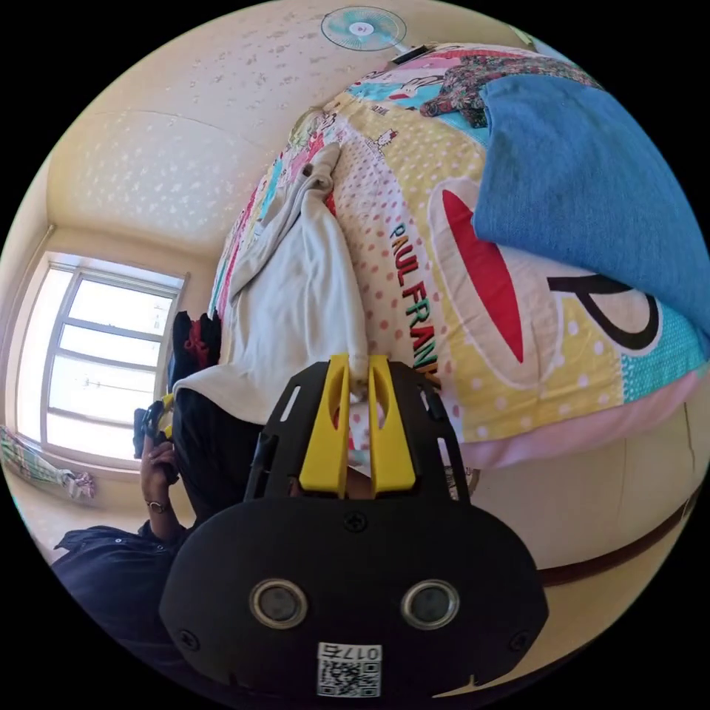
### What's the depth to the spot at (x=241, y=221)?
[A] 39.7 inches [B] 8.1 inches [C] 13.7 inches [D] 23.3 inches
A

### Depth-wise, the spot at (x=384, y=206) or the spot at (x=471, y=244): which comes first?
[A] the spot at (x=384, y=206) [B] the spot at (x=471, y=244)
B

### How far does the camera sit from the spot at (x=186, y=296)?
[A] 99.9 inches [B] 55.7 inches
B

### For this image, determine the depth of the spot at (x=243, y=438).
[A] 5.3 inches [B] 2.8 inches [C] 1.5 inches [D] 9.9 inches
D

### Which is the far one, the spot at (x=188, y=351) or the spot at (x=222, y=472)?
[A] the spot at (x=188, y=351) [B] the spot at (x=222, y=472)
A

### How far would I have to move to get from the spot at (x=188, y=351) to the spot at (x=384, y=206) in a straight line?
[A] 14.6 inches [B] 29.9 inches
B

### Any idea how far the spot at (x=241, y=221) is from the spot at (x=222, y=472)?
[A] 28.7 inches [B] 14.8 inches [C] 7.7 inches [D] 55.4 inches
D

